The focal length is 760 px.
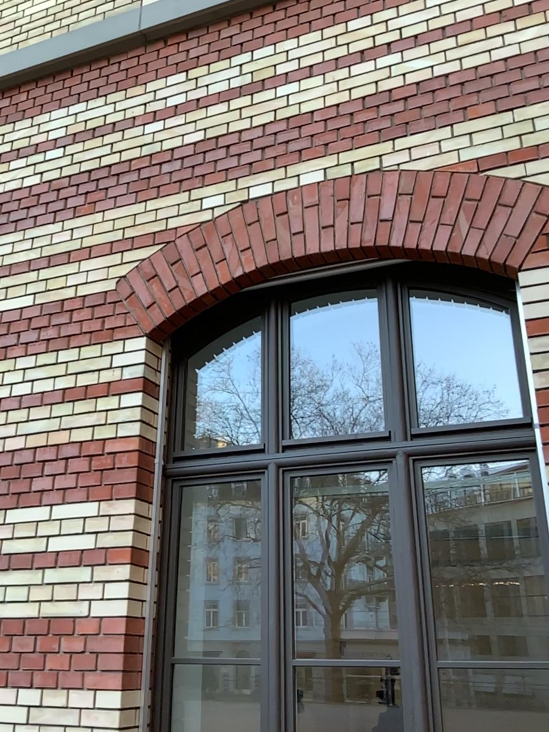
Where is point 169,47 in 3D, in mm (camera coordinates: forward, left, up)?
(4253, 597, 1812)

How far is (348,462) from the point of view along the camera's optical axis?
3.33 metres

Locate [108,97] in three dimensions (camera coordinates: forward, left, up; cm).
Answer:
(431, 96, 155)

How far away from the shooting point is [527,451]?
2958 mm

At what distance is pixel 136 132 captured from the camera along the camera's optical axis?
4135 mm

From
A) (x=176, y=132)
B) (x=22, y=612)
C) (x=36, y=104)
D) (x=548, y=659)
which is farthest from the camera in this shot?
(x=36, y=104)

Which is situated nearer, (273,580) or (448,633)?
(448,633)

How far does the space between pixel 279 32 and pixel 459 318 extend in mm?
1784

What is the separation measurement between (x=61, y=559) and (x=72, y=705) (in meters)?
0.60

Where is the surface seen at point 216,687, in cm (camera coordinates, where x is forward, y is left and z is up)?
(452, 35, -189)

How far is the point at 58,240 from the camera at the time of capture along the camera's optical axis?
13.4ft

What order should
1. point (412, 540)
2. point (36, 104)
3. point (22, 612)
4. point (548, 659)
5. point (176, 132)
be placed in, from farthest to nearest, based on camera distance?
point (36, 104) → point (176, 132) → point (22, 612) → point (412, 540) → point (548, 659)

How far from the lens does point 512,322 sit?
3.00 meters

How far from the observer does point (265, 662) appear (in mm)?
3158

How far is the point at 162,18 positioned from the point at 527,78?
2.11 metres

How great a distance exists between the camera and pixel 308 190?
3546 mm

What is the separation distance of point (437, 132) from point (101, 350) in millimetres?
1875

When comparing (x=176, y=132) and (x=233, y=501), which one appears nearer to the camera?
(x=176, y=132)

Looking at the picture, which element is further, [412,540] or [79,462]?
[79,462]

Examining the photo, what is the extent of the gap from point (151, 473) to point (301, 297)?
1108 mm

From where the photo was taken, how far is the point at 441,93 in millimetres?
3460

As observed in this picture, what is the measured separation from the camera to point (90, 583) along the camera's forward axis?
3.29m

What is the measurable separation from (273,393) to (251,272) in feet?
1.90
